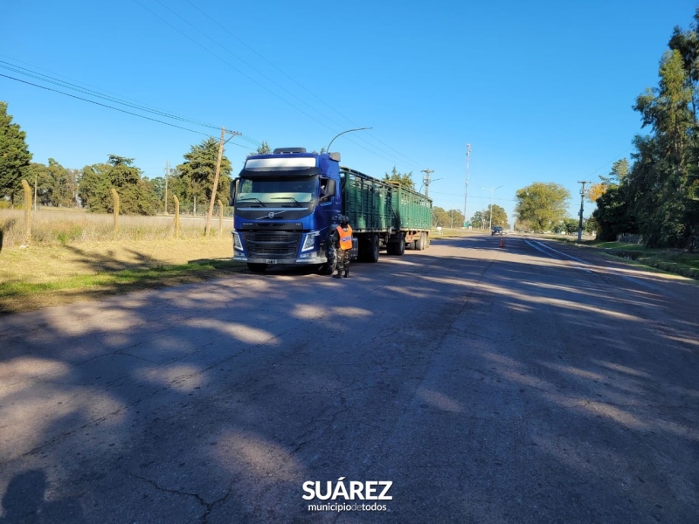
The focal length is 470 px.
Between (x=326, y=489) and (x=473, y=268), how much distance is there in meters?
16.0

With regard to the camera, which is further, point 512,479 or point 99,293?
point 99,293

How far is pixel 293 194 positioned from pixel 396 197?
10642mm

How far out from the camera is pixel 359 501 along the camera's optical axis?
283cm

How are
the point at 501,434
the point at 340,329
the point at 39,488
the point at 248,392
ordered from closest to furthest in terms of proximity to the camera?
the point at 39,488 → the point at 501,434 → the point at 248,392 → the point at 340,329

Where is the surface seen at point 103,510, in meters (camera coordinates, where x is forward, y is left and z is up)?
(2.66, 1.38, -1.39)

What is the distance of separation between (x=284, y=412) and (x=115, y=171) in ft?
199

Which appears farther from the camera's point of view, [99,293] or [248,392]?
[99,293]

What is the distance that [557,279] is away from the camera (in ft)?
50.2

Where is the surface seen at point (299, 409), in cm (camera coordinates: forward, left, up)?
(408, 43, -126)

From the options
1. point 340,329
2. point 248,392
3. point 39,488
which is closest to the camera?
point 39,488

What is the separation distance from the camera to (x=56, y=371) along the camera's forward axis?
16.2 feet

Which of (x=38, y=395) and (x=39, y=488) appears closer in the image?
(x=39, y=488)

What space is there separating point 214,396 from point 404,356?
2.37 metres

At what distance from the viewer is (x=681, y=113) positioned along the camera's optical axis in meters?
40.4

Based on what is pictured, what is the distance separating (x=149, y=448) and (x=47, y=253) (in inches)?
598

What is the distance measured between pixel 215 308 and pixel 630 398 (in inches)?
254

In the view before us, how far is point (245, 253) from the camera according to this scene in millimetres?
13523

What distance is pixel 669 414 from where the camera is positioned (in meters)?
4.28

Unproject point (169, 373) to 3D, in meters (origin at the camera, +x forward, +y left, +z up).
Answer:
(4.96, 1.88, -1.16)

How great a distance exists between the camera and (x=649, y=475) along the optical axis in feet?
10.6

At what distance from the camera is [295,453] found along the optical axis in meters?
3.32

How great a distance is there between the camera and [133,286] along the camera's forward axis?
35.8 feet
